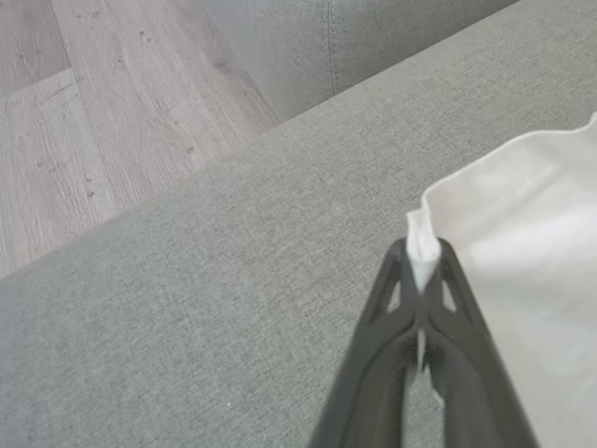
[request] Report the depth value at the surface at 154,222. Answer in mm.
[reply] Approximately 267 mm.
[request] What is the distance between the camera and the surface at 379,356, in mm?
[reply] 74 mm from the camera.
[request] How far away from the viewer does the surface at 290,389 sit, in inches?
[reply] 7.4 in.
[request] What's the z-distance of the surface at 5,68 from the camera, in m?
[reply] It's 1.042 m away.
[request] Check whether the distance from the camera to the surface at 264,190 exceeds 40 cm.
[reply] No
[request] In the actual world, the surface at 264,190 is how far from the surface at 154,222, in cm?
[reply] They're about 6.1 cm apart.
